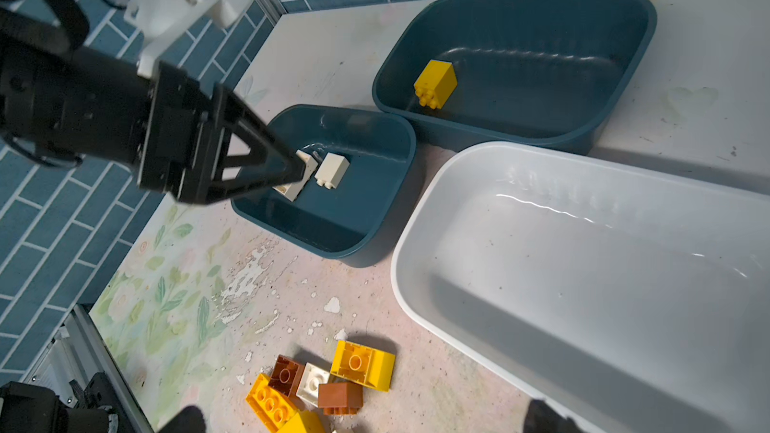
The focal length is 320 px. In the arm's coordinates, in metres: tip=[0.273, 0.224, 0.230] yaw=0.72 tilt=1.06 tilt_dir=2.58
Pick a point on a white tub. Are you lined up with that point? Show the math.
White tub: pixel (620, 284)
Spot straight below the gripper: (478, 427)
Offset right in the picture: about 0.126 m
Offset up in the picture: about 0.090 m
Picture right, in the arm's axes = (cos(yaw), sin(yaw)) = (cos(0.72), sin(0.72)) = (0.752, 0.659)
Picture up, in the arm's axes = (-sin(yaw), cos(yaw)) = (-0.659, 0.752)
Move = offset right * picture right + offset up * picture up = 0.126 * (0.752, 0.659) + 0.090 * (-0.659, 0.752) = (0.035, 0.151) m
Goal = tip + move = (0.273, 0.224) + (0.035, 0.151) = (0.308, 0.375) m
Length of the move = sqrt(0.035^2 + 0.151^2) = 0.155 m
Lined up (within 0.02 m)? 0.155 >= 0.02, so no
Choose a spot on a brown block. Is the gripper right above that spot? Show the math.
Brown block: pixel (339, 395)
Spot straight below the gripper: (478, 427)
Offset right in the picture: about -0.112 m
Offset up in the picture: about 0.025 m
Picture right, in the arm's axes = (cos(yaw), sin(yaw)) = (cos(0.72), sin(0.72)) = (0.752, 0.659)
Picture up, in the arm's axes = (-sin(yaw), cos(yaw)) = (-0.659, 0.752)
Move = offset right * picture right + offset up * picture up = -0.112 * (0.752, 0.659) + 0.025 * (-0.659, 0.752) = (-0.101, -0.055) m
Goal = tip + move = (0.273, 0.224) + (-0.101, -0.055) = (0.172, 0.169) m
Length of the move = sqrt((-0.101)^2 + (-0.055)^2) = 0.115 m
Lined up (within 0.02 m)? 0.115 >= 0.02, so no
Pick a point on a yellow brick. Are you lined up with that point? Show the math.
Yellow brick: pixel (435, 84)
Spot straight below the gripper: (478, 427)
Offset right in the picture: about 0.020 m, ignoring height (the point only appears left of the landing spot because of the viewpoint)
Offset up in the picture: about 0.328 m
Picture right, in the arm's axes = (cos(yaw), sin(yaw)) = (cos(0.72), sin(0.72)) = (0.752, 0.659)
Picture up, in the arm's axes = (-sin(yaw), cos(yaw)) = (-0.659, 0.752)
Move = offset right * picture right + offset up * picture up = 0.020 * (0.752, 0.659) + 0.328 * (-0.659, 0.752) = (-0.201, 0.260) m
Goal = tip + move = (0.273, 0.224) + (-0.201, 0.260) = (0.072, 0.484) m
Length of the move = sqrt((-0.201)^2 + 0.260^2) = 0.329 m
Lined up (within 0.02 m)? 0.329 >= 0.02, so no
